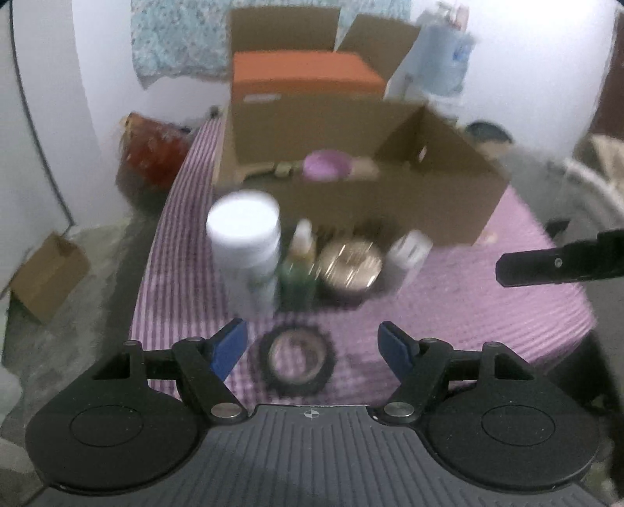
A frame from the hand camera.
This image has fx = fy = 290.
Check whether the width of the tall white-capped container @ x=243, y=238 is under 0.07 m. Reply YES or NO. YES
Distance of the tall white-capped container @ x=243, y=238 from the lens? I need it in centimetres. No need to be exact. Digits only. 20
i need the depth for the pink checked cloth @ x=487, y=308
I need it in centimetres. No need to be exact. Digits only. 30
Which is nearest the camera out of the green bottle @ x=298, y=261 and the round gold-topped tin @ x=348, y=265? green bottle
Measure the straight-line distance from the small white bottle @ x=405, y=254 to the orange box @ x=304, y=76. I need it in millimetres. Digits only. 618
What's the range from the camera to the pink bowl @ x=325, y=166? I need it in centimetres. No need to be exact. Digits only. 42
